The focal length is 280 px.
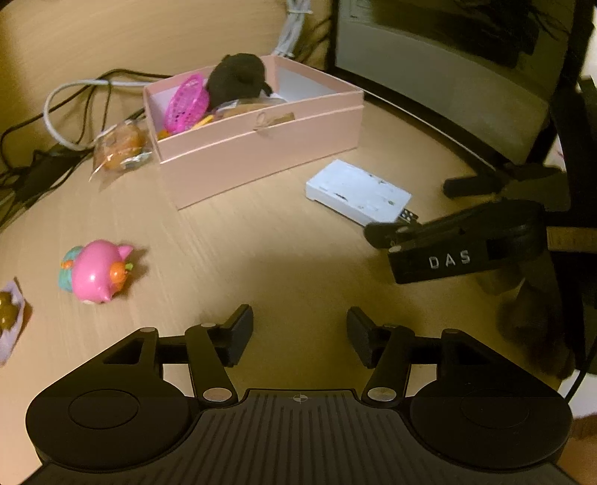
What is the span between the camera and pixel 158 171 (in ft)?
0.844

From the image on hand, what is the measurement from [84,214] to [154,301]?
0.147 metres

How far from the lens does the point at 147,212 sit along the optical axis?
0.219 metres

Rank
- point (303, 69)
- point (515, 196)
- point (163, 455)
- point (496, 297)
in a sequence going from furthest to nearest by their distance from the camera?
point (303, 69), point (496, 297), point (515, 196), point (163, 455)

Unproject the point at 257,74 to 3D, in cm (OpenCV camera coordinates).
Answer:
(-5.1, -20.8, 29.3)

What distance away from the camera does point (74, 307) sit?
157mm

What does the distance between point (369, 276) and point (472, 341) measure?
105 mm

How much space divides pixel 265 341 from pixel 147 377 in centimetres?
9.7

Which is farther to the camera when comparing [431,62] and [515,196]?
[431,62]

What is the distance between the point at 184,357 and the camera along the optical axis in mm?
86

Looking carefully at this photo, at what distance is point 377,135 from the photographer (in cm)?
30.3

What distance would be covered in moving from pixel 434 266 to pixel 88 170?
37.6cm

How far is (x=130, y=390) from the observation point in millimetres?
54

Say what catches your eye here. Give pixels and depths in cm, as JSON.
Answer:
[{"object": "hub", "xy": [356, 192], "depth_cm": 21.1}, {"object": "box", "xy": [261, 157], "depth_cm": 22.8}, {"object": "pink pig toy", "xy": [99, 272], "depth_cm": 14.4}, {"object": "wrapped bun", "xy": [119, 147], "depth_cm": 24.0}]

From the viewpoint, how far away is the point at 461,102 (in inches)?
9.68

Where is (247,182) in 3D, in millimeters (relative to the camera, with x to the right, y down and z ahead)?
(-46, -54, 239)

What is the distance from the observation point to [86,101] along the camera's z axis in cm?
27.3

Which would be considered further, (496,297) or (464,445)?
(496,297)
